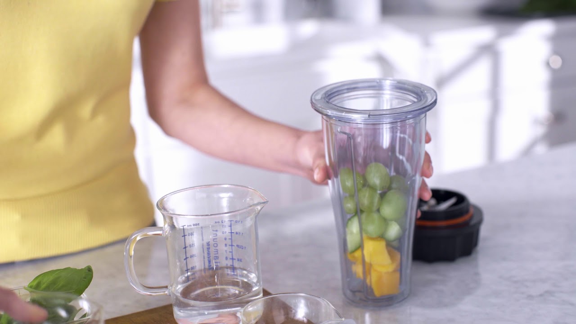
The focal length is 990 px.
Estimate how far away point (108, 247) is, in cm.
105.8
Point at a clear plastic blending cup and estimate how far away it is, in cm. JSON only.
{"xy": [375, 181], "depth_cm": 83.7}
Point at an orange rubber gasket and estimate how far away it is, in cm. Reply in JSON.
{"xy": [445, 221], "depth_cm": 97.0}
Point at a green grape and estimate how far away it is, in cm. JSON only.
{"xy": [353, 234], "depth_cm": 86.3}
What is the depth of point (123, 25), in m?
1.037
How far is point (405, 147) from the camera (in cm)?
83.8
